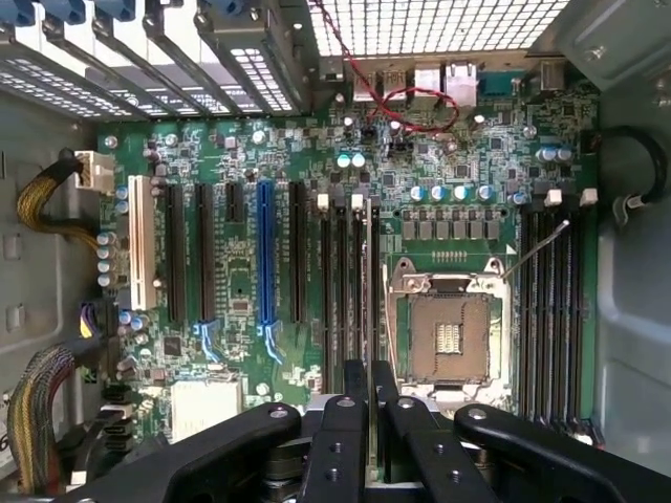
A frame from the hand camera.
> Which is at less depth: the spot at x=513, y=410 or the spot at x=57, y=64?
the spot at x=57, y=64
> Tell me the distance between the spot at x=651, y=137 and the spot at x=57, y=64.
28.7 cm
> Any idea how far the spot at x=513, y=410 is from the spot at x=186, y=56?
27.3 cm
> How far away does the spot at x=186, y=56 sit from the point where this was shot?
18.0 cm
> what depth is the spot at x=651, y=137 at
20.5 cm
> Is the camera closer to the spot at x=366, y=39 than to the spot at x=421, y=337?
yes
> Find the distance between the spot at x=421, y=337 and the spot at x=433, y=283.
3.6 cm
